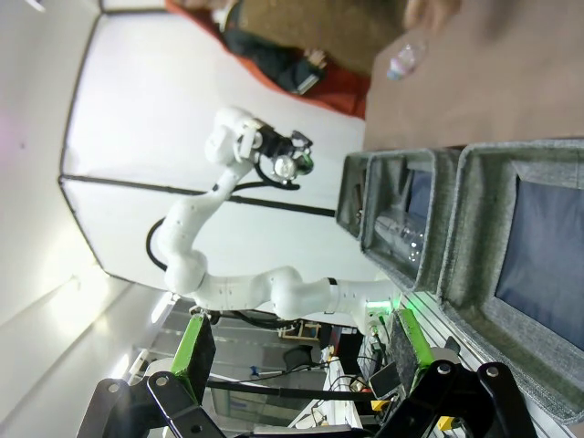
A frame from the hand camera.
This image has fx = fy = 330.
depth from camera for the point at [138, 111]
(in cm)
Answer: 139 cm
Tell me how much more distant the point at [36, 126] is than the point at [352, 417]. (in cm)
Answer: 31 cm
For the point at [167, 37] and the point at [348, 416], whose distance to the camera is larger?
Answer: The point at [167, 37]
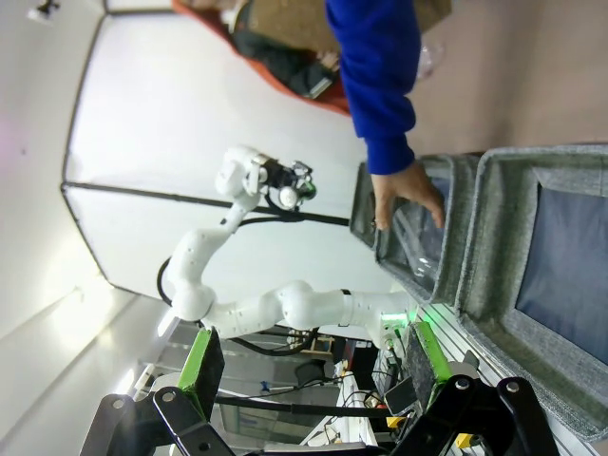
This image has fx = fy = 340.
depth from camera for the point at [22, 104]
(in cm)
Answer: 109 cm
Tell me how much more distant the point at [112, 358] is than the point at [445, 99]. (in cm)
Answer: 194 cm
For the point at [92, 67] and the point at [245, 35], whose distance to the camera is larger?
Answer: The point at [92, 67]
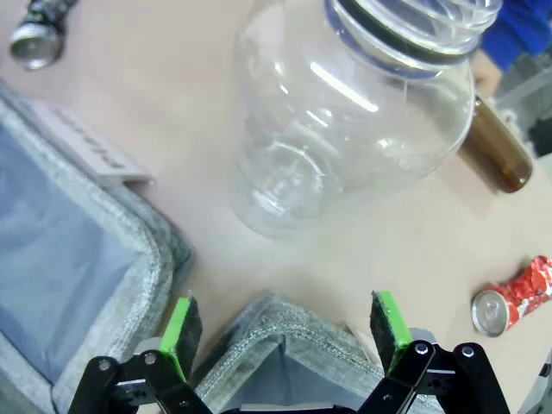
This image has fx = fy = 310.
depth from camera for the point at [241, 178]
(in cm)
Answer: 26 cm
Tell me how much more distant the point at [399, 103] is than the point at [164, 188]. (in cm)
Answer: 5 cm
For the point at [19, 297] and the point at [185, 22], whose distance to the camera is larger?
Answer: The point at [185, 22]
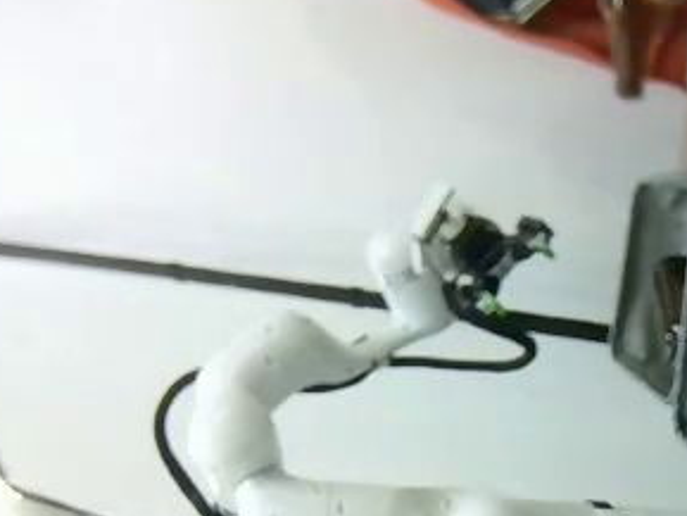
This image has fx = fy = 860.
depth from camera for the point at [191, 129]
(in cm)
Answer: 153 cm
